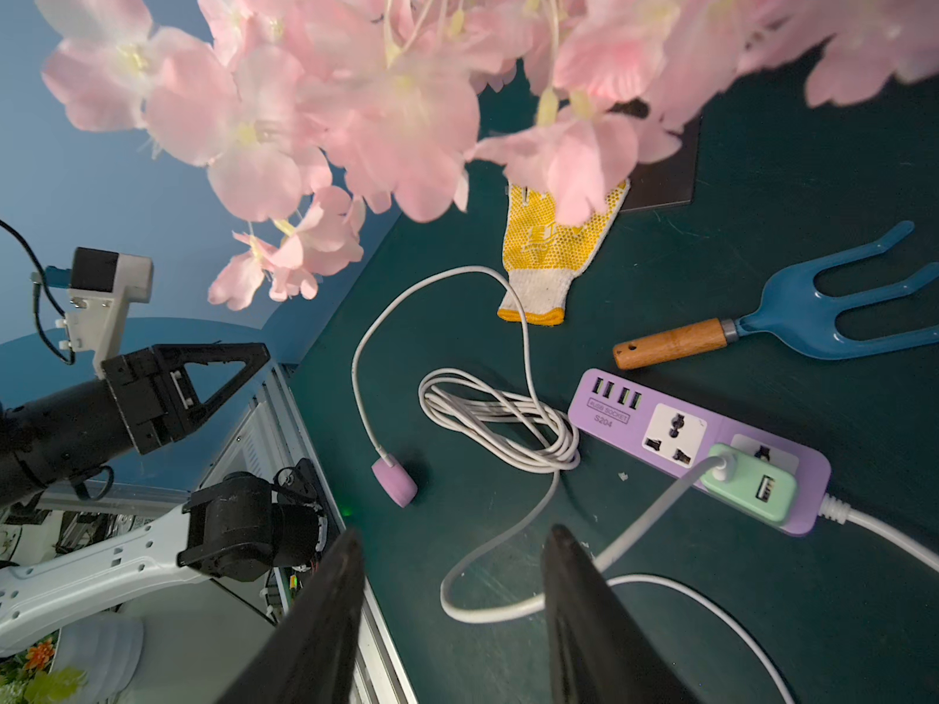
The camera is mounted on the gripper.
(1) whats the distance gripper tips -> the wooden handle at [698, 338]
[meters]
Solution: The fingertips are 0.29 meters from the wooden handle at [698, 338].
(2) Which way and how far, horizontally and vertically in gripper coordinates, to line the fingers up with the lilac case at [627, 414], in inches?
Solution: To center the lilac case at [627, 414] on the tool axis, the gripper moves 5 inches to the right and 4 inches down.
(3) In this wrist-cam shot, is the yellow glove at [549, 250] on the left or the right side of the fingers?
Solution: I'm going with right.
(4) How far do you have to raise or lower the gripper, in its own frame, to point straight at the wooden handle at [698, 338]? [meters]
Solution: The TCP, moving up or down in gripper coordinates to center on the wooden handle at [698, 338], needs to go 0.06 meters down.
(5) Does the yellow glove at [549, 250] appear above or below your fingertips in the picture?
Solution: In the picture, the yellow glove at [549, 250] is above the fingertips.
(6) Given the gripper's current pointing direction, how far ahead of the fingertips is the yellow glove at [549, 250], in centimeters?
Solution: Roughly 37 centimeters.
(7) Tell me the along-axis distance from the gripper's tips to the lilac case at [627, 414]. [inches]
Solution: 7 inches.
